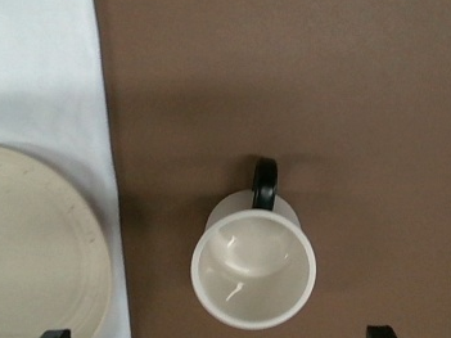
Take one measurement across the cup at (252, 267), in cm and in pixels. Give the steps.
Actual size ≈ 11.3 cm
Edge pixels: (223, 200), (277, 324)
Size in the image = √((277 − 223)² + (324 − 200)²) = 135 px
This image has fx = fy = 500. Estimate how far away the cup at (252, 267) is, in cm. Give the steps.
Distance = focal length × actual size ÷ size in the image = 500 × 11.3 ÷ 135 = 41.9 cm
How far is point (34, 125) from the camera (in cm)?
44.3
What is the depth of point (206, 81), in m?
0.44
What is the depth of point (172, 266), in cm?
47.1
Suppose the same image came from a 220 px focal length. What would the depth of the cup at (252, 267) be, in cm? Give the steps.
Distance = focal length × actual size ÷ size in the image = 220 × 11.3 ÷ 135 = 18.4 cm
